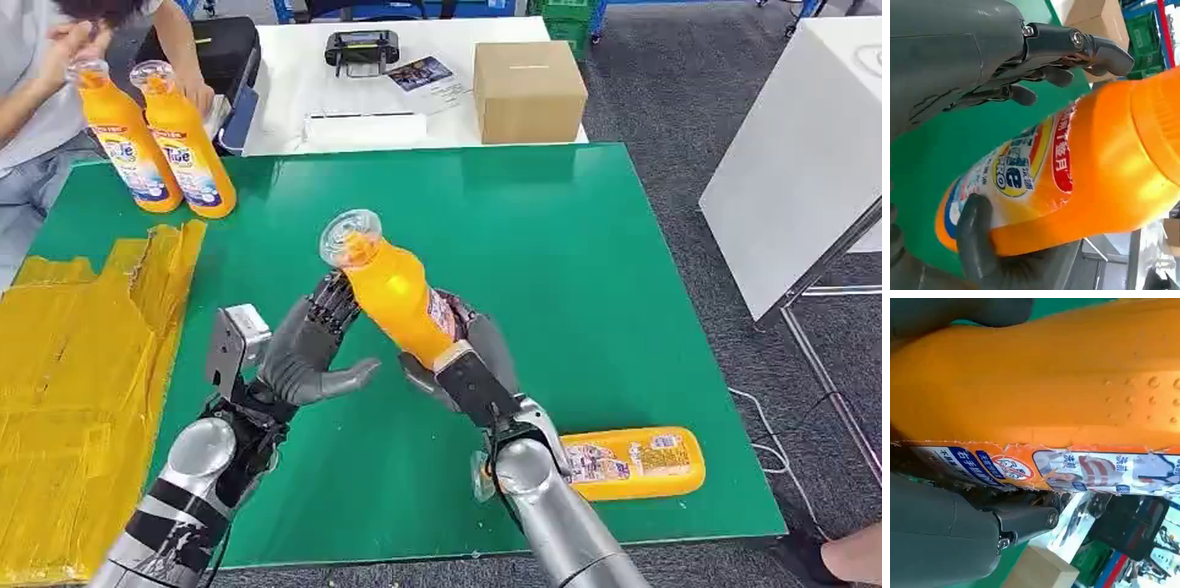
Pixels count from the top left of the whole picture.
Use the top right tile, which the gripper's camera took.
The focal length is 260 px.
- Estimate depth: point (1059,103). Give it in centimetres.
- I'd say 66.3 cm.
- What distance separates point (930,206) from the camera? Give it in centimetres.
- 35.6 cm or so.
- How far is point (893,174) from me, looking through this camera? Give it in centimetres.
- That's 32.4 cm.
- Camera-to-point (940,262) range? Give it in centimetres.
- That's 36.2 cm.
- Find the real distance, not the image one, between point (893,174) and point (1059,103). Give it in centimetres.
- Straight line: 43.3 cm.
